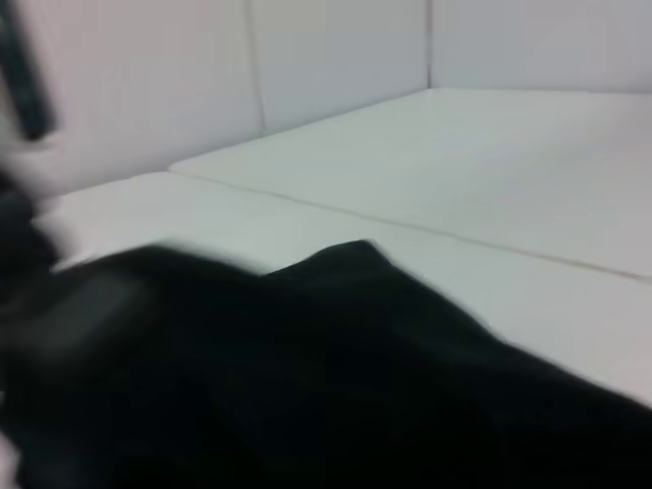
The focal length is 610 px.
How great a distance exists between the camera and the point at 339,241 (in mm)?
504

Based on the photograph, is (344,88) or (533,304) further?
(344,88)

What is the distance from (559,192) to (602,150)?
0.154 metres

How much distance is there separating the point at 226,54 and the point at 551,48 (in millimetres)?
509

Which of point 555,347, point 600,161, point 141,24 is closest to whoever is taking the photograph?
point 555,347

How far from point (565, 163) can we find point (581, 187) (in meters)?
0.087

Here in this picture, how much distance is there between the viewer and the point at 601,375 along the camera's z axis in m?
0.303

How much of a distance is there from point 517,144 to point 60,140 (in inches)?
21.53

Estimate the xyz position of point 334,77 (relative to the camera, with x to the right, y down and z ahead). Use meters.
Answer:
(0.004, -0.274, 1.008)

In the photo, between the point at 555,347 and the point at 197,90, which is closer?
the point at 555,347

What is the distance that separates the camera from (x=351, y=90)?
1.039 meters

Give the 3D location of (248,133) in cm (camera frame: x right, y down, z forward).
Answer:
(-12.5, -16.7, 92.0)

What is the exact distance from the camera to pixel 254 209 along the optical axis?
0.611 meters

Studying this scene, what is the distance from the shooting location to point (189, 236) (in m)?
0.552

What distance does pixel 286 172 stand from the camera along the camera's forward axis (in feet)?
2.397

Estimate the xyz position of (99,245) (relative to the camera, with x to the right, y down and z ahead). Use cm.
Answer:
(-20.8, -0.1, 55.6)

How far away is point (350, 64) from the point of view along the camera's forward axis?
1.023 m

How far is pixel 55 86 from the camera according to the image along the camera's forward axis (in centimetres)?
72.7

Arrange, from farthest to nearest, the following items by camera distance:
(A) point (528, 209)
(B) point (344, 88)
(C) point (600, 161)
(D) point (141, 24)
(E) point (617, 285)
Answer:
1. (B) point (344, 88)
2. (D) point (141, 24)
3. (C) point (600, 161)
4. (A) point (528, 209)
5. (E) point (617, 285)

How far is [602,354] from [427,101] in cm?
80.6

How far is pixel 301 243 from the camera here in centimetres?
50.8

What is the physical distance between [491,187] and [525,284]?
0.710 ft
